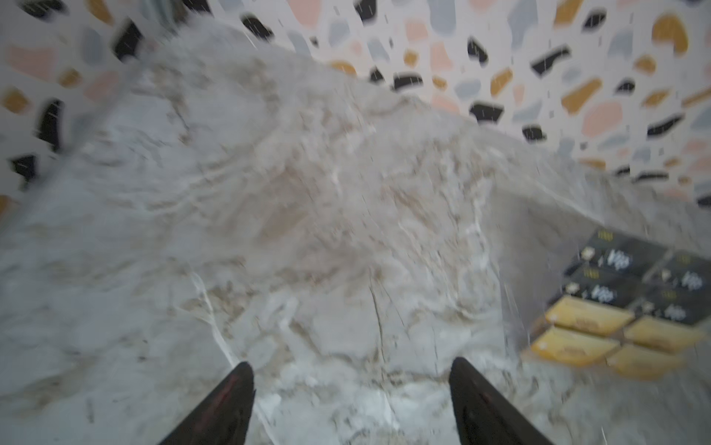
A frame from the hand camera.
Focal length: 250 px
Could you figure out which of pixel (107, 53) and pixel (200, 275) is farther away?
Pixel (107, 53)
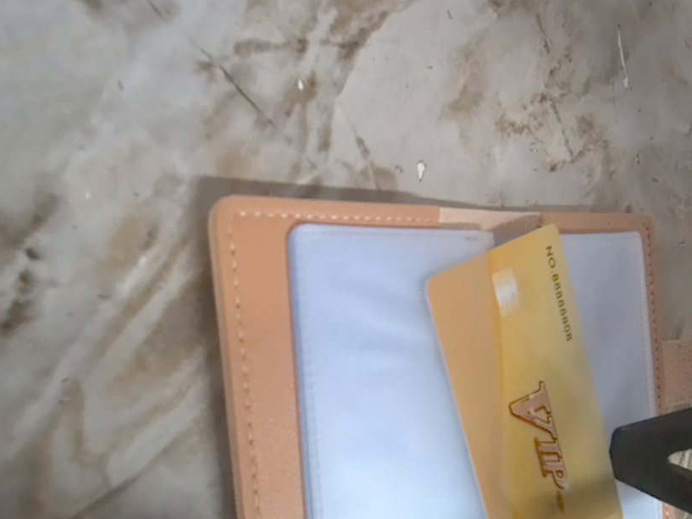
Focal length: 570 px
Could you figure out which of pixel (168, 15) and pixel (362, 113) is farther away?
Pixel (362, 113)
